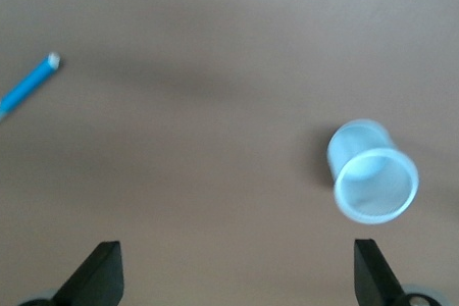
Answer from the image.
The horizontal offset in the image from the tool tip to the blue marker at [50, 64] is 9.9 in left.
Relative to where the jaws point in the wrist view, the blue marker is 2.7 in up.
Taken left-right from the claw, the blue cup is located 6.3 in right.
